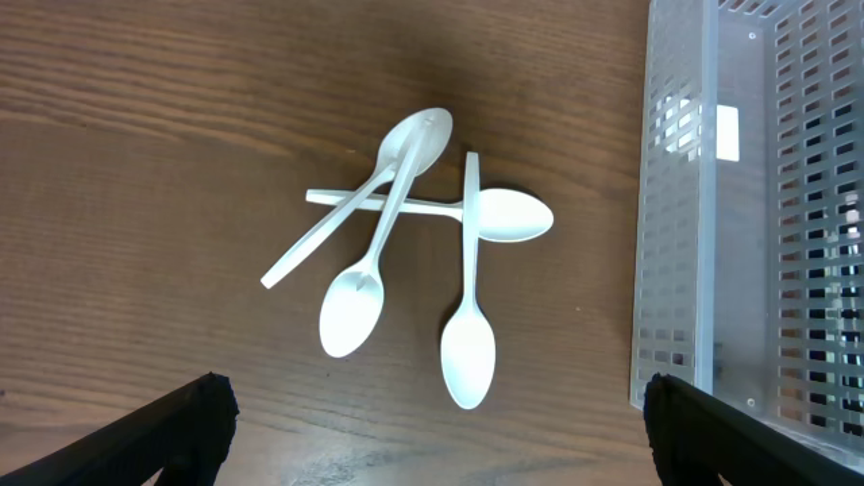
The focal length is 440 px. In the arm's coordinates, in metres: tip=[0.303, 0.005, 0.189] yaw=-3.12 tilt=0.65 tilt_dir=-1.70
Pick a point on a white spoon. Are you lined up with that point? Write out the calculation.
White spoon: at (466, 338)
Going straight down, the gripper lands at: (396, 350)
Offset right in the image ~ 0.045 m
Offset up in the image ~ 0.008 m
Image right, in the arm's axes = (cos(yaw), sin(yaw)) = (cos(-3.12), sin(-3.12)) = (-1.000, -0.022)
Image up, in the arm's axes = (-sin(yaw), cos(yaw)) = (0.022, -1.000)
Move = offset right * image right + offset up * image up = 0.045 * (-1.000, -0.022) + 0.008 * (0.022, -1.000) = (-0.045, -0.009) m
New position = tip + move = (0.303, 0.005) + (-0.045, -0.009) = (0.258, -0.004) m
Length of the move = sqrt((-0.045)**2 + (-0.009)**2) = 0.046 m
Lined up (within 0.02 m)? 0.046 >= 0.02, so no
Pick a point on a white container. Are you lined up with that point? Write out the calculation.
White container: at (748, 309)
Going straight down, the gripper lands at: (396, 350)
Offset right in the image ~ 0.257 m
Offset up in the image ~ 0.028 m
Image right, in the arm's axes = (cos(yaw), sin(yaw)) = (cos(-3.12), sin(-3.12)) = (-1.000, -0.022)
Image up, in the arm's axes = (-sin(yaw), cos(yaw)) = (0.022, -1.000)
Move = offset right * image right + offset up * image up = 0.257 * (-1.000, -0.022) + 0.028 * (0.022, -1.000) = (-0.256, -0.034) m
New position = tip + move = (0.303, 0.005) + (-0.256, -0.034) = (0.047, -0.029) m
Length of the move = sqrt((-0.256)**2 + (-0.034)**2) = 0.258 m
Lined up (within 0.02 m)? 0.258 >= 0.02, so no
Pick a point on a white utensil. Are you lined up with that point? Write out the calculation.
White utensil: at (517, 218)
Going straight down, the gripper lands at: (396, 350)
Offset right in the image ~ 0.080 m
Offset up in the image ~ 0.089 m
Image right, in the arm's axes = (cos(yaw), sin(yaw)) = (cos(-3.12), sin(-3.12)) = (-1.000, -0.022)
Image up, in the arm's axes = (-sin(yaw), cos(yaw)) = (0.022, -1.000)
Move = offset right * image right + offset up * image up = 0.080 * (-1.000, -0.022) + 0.089 * (0.022, -1.000) = (-0.078, -0.091) m
New position = tip + move = (0.303, 0.005) + (-0.078, -0.091) = (0.225, -0.086) m
Length of the move = sqrt((-0.078)**2 + (-0.091)**2) = 0.120 m
Lined up (within 0.02 m)? 0.120 >= 0.02, so no
